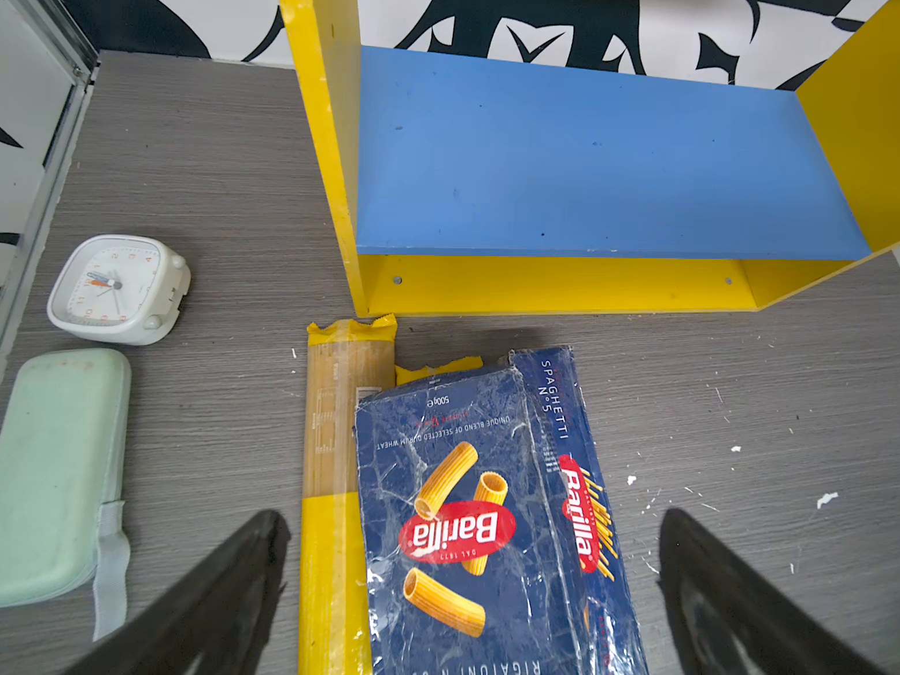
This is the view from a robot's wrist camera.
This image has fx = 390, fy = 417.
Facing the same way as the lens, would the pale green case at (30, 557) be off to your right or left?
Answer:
left
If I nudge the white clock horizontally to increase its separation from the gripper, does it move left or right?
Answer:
left
